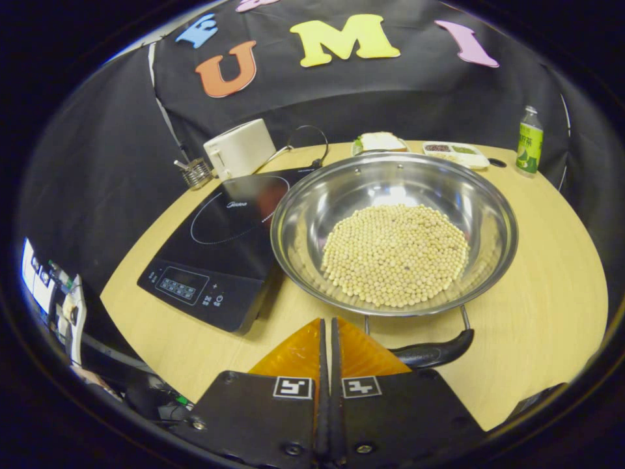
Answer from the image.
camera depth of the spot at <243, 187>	41.1cm
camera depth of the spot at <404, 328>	17.6cm
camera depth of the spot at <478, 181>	20.7cm
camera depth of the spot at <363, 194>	30.9cm
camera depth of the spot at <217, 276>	23.3cm
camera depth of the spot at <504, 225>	15.8cm
